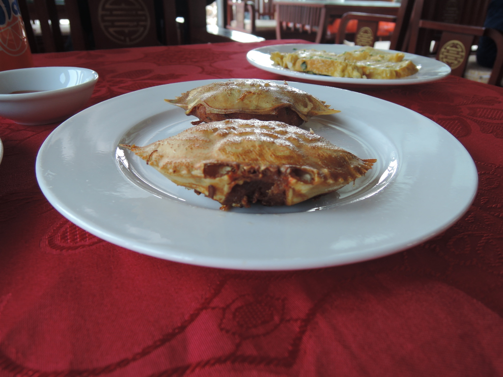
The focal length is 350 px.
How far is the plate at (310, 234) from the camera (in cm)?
23.8
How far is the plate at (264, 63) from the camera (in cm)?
44.7
